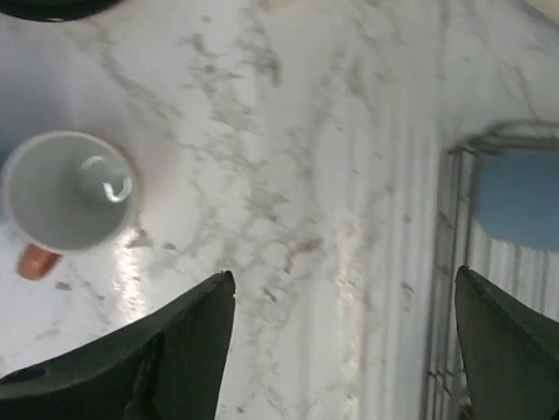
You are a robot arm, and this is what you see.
Query: To approach the light-blue cup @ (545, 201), should a gripper at the image's centre head left or right in the picture?
Result: Right.
Query: Seen from the wrist camera, if a straight sideways move brings the gripper against the salmon-pink mug, which side of the salmon-pink mug, left or right, stays untouched?
Result: Left.
Query: If the aim is to nudge the light-blue cup so it ends up further from the salmon-pink mug, should the gripper contact the light-blue cup on its right or left side from the camera's perspective?
Result: Left.
